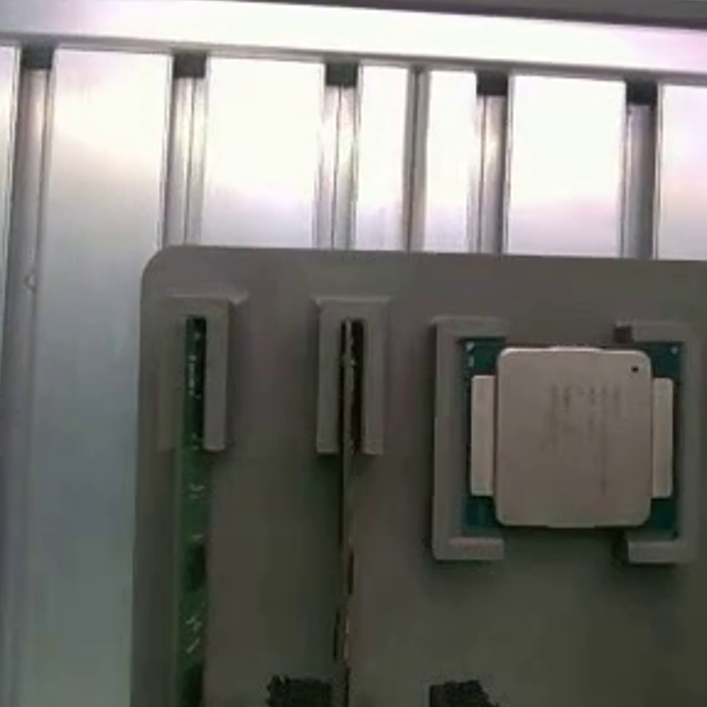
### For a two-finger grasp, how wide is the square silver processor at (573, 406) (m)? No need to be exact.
0.04 metres

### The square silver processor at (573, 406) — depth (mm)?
229 millimetres

